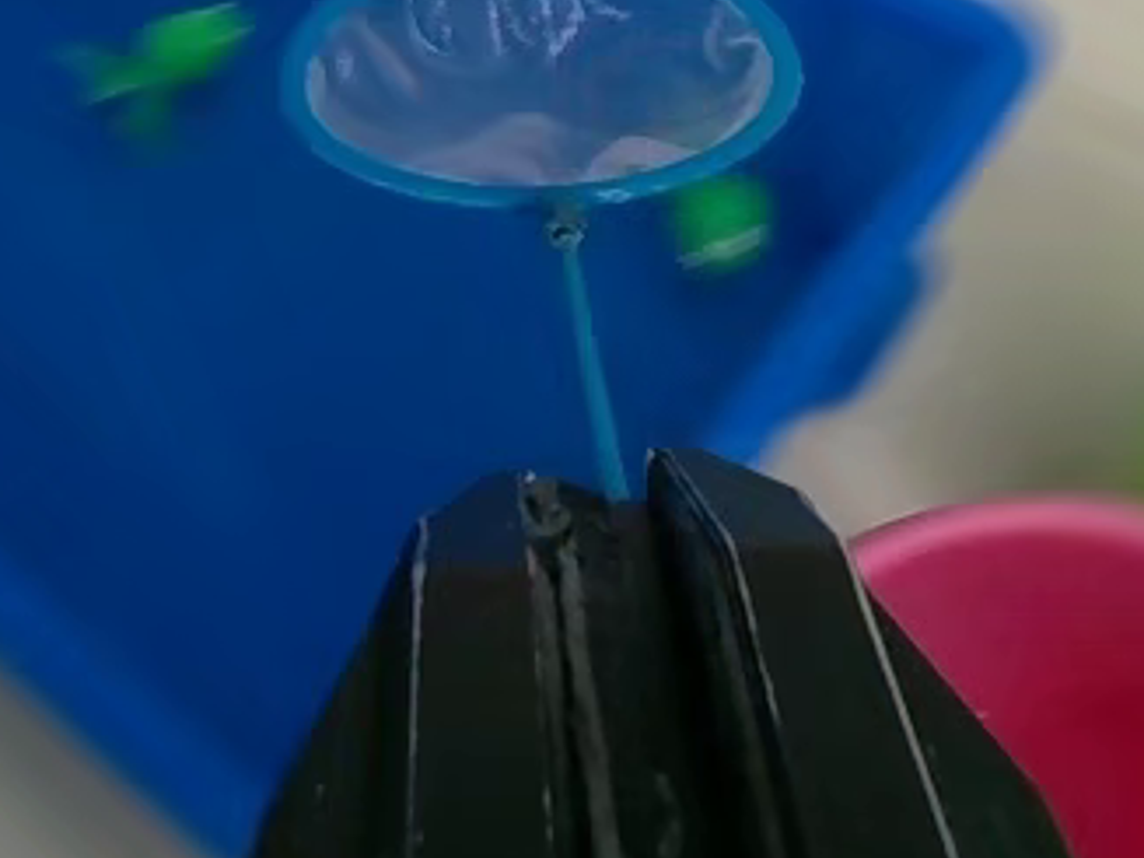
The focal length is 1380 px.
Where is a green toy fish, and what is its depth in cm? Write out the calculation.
Location: (180, 50)
Endpoints: (90, 99), (238, 46)
Span in pixels = √((238 − 90)² + (99 − 46)²) = 157 px
Real span ≈ 3.6 cm
Distance = focal length × real span / span in pixels = 1380 × 3.6 / 157 = 31.6 cm
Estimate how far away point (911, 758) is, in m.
0.06
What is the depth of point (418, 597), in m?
0.07
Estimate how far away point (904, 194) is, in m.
0.23
